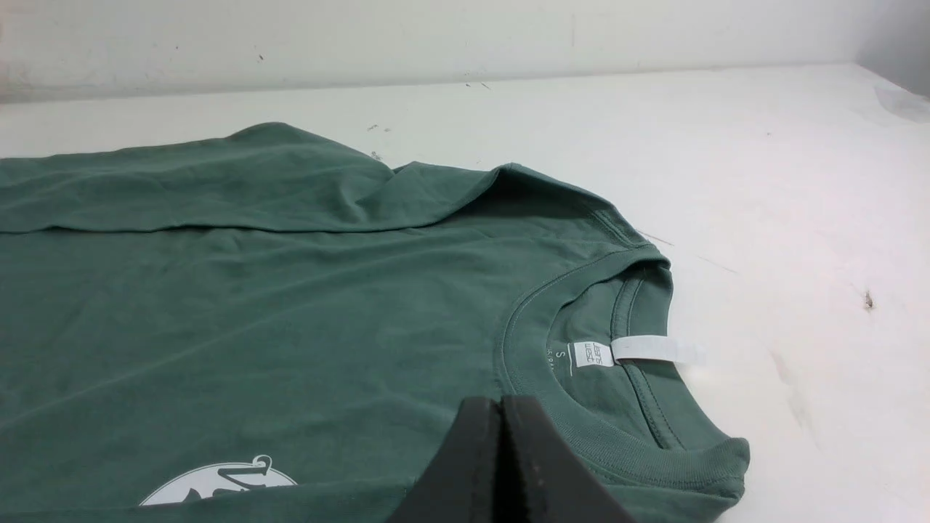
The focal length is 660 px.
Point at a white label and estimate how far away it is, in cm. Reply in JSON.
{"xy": [592, 353], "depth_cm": 35.1}
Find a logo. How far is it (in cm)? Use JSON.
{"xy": [214, 480], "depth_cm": 29.5}
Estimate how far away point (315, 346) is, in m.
0.37
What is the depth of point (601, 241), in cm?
43.7
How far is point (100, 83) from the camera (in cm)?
72.5
